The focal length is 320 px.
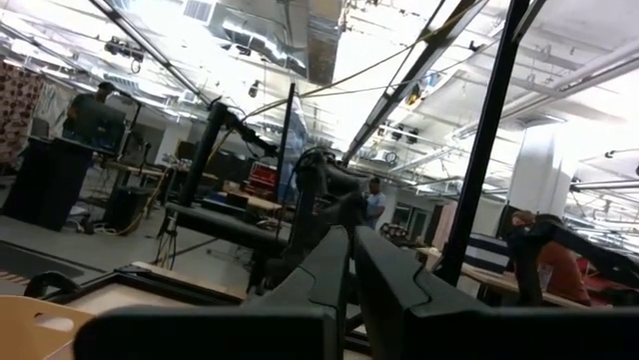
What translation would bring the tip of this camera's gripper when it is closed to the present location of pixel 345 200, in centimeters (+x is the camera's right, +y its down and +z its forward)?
(2.7, 0.9, 40.5)

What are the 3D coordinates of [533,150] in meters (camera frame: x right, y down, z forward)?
(2.357, -0.361, 3.578)

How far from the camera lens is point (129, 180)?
4.824m

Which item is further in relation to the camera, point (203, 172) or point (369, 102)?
point (369, 102)

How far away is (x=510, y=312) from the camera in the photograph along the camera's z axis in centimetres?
3.5

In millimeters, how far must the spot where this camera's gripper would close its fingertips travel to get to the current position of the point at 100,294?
718

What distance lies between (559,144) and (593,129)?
0.498 metres

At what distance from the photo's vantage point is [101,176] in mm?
4681

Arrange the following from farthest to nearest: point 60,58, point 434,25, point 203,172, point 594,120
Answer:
point 60,58
point 594,120
point 434,25
point 203,172

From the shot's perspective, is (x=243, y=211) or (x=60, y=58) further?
(x=60, y=58)

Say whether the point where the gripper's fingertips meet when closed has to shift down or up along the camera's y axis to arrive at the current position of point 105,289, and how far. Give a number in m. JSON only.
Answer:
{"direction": "down", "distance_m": 0.200}

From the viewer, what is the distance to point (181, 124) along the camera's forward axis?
5070mm

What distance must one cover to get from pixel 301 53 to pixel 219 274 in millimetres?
2728

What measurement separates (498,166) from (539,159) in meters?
0.659

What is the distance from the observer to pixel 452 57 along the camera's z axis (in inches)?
131.99

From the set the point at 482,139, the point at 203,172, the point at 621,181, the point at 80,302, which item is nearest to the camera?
the point at 80,302

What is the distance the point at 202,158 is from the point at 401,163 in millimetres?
4211

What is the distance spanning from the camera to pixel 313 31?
3.358 metres

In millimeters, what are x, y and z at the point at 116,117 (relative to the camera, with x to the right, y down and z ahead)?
(-2864, -909, 4460)

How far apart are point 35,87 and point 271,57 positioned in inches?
166.72

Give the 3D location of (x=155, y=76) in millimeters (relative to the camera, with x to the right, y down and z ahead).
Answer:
(-2639, -1679, 5074)

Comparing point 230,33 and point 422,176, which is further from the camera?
point 422,176

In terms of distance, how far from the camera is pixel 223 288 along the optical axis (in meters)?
0.836

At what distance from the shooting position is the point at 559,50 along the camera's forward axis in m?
2.869

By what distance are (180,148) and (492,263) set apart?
446.7 cm

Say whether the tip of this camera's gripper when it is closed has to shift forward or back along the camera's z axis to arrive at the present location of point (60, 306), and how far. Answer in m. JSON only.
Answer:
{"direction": "forward", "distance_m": 0.292}

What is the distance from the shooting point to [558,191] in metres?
3.406
